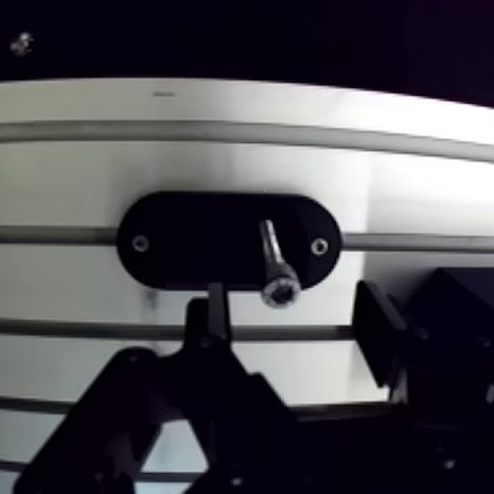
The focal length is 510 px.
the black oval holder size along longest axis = 10.4 cm.
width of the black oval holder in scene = 4.3 cm.
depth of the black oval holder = 22.7 cm.
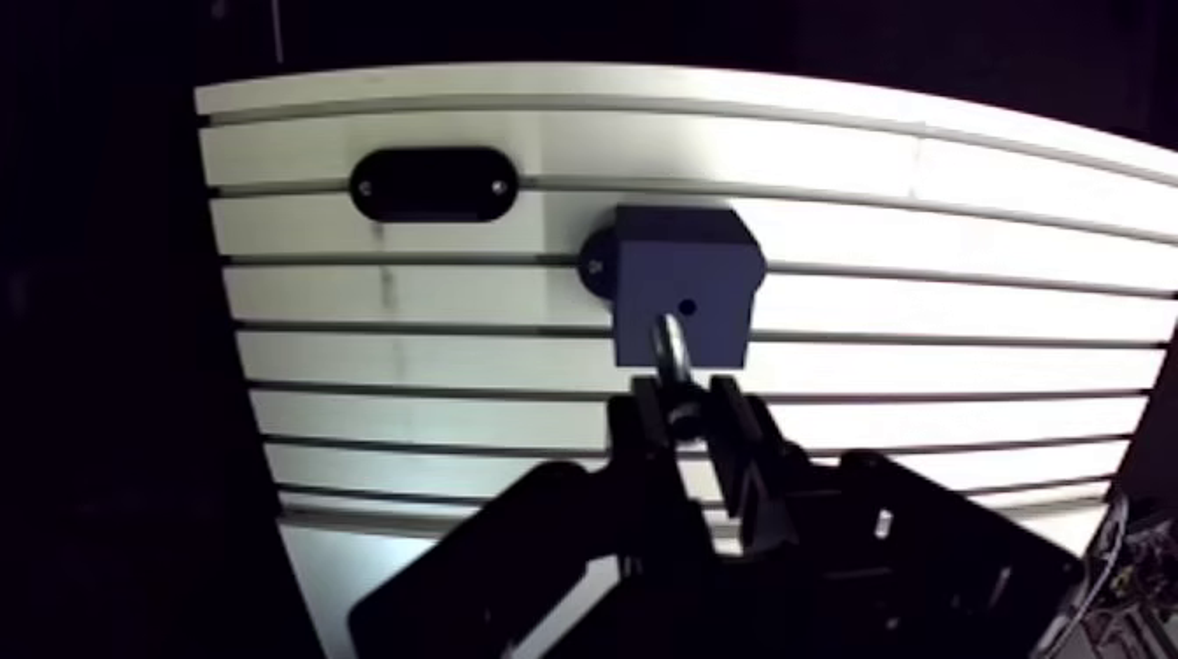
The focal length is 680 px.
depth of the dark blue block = 35.0 cm.
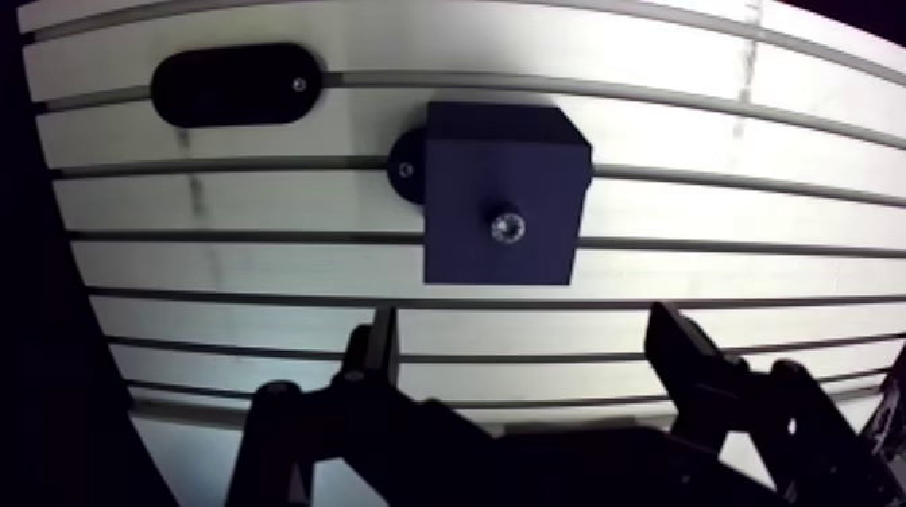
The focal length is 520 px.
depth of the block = 22.9 cm.
